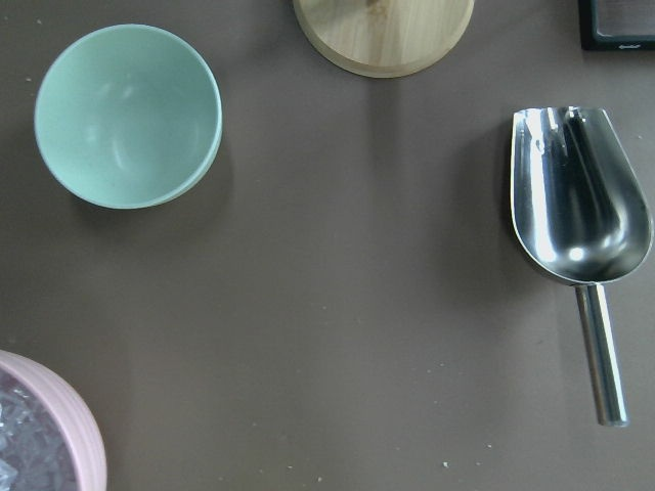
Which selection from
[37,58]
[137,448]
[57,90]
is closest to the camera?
[57,90]

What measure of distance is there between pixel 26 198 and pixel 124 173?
3.54 inches

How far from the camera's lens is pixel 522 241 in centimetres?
33.1

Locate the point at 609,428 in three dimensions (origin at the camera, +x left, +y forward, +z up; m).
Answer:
(-0.215, 0.361, -0.141)

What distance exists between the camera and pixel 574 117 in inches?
14.35

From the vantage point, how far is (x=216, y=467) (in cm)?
36.9

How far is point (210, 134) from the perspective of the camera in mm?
352

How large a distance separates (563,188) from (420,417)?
0.678 ft

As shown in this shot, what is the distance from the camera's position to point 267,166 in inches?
15.24

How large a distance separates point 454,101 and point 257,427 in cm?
30.5

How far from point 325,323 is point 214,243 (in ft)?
0.363

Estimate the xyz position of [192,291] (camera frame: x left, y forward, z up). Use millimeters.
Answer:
(109, 381, -38)

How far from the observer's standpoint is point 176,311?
0.380 meters

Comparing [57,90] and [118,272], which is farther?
[118,272]

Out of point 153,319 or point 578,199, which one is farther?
point 153,319

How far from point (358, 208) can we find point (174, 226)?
0.151 metres

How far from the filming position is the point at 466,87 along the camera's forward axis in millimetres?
387

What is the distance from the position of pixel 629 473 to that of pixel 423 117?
1.046 feet

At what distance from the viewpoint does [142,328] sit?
380mm

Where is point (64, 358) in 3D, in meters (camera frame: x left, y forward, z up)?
(0.212, 0.380, -0.092)

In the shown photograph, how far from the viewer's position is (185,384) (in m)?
0.375

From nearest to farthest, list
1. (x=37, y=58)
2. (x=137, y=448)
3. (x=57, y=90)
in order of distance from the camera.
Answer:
(x=57, y=90) → (x=137, y=448) → (x=37, y=58)

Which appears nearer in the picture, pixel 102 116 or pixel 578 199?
pixel 578 199
